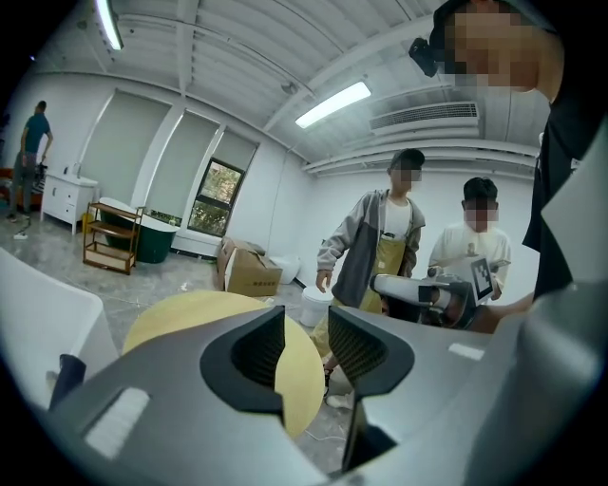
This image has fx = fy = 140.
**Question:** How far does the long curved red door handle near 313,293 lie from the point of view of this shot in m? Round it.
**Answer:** I can't see the long curved red door handle here.

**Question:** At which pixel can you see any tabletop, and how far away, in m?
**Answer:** 191,308, 0.4 meters

